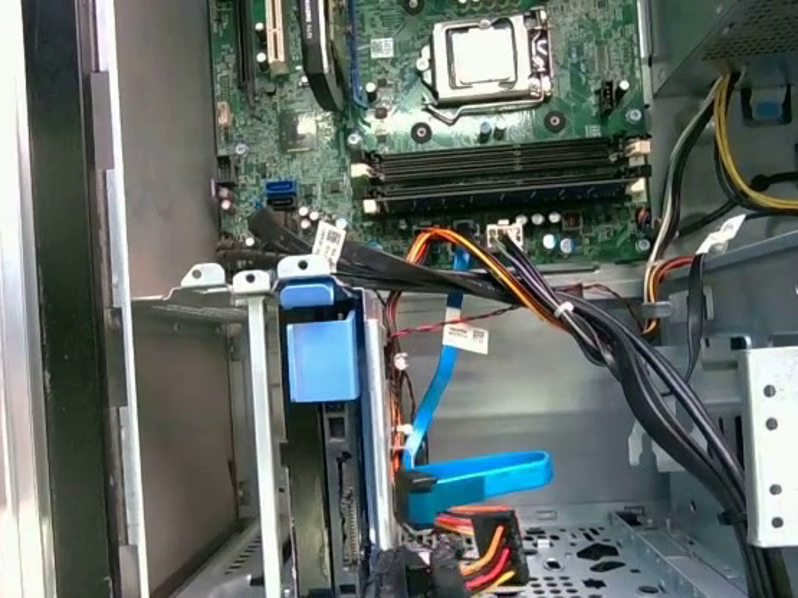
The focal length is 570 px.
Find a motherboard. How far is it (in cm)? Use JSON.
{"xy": [380, 118], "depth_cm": 32.5}
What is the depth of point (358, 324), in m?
0.199
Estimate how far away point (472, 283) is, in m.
0.268
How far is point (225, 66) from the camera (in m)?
0.331
